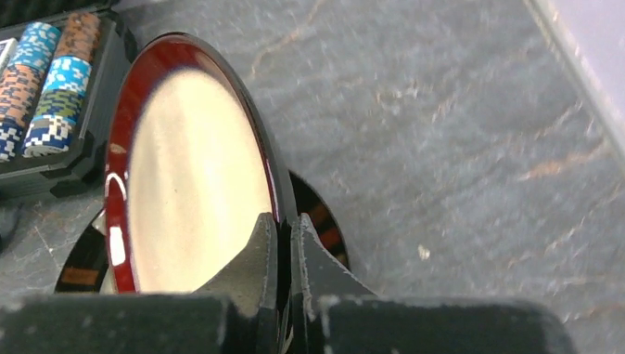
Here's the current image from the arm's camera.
distance camera pixel 21,91

35.7 cm

Camera-to-pixel 554,217 range?

28.7 cm

Please determine how far apart pixel 255,119 and pixel 386,70 are.

26.7 cm

Say which is more distant from the camera: pixel 255,119 or pixel 386,70.

pixel 386,70

